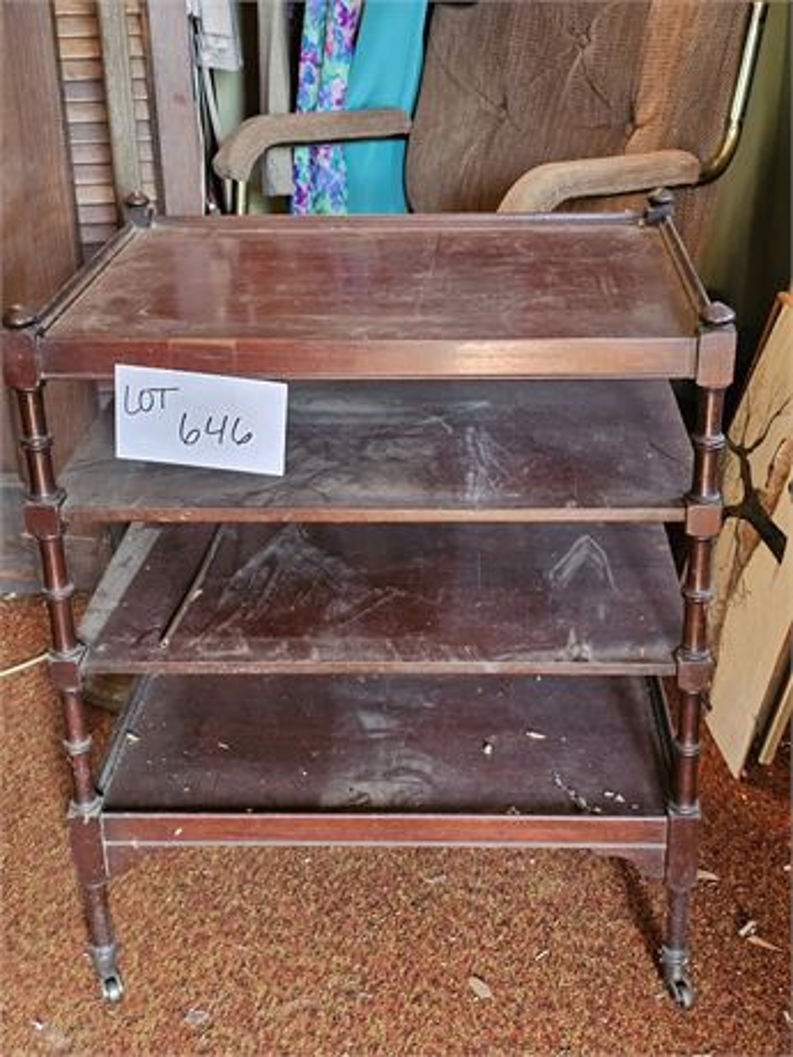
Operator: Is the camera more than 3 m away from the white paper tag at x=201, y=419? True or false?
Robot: false
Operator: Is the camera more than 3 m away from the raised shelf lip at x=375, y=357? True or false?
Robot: false
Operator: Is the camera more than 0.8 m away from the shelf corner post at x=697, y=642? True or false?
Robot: true
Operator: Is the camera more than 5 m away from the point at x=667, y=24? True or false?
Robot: false
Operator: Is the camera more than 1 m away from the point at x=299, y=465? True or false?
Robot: true
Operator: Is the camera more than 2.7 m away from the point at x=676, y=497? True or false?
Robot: false
